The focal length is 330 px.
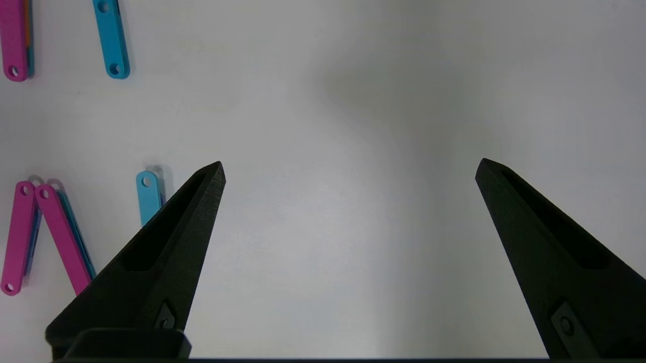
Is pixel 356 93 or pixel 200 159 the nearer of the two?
pixel 356 93

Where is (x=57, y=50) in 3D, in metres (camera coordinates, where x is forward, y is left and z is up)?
(0.297, 0.244, 0.124)

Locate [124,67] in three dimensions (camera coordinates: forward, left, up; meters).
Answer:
(0.285, 0.176, 0.104)

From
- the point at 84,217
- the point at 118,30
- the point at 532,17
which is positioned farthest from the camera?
the point at 84,217

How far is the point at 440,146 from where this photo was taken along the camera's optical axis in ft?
0.905

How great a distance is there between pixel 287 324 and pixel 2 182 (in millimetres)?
320

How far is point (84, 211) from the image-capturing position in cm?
32.5

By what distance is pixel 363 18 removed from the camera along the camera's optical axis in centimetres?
26.5

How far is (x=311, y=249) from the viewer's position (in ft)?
0.997

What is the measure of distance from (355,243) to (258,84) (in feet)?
0.538

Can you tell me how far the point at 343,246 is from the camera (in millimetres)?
300

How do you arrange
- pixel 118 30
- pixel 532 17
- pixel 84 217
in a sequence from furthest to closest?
pixel 84 217, pixel 118 30, pixel 532 17

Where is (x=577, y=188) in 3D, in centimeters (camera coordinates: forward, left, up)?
(26.9, -20.7, -0.2)

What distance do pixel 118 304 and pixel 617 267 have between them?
11.1 cm

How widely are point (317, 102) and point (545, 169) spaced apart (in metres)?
0.197

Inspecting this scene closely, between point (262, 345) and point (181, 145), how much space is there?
20.9cm

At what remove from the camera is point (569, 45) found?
252 mm

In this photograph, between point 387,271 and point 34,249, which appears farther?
point 34,249

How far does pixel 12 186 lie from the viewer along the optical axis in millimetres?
328

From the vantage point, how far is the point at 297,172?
0.293 m

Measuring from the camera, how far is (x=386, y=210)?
0.290m

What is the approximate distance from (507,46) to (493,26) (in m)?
0.019

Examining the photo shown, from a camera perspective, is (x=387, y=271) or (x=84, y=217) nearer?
(x=387, y=271)
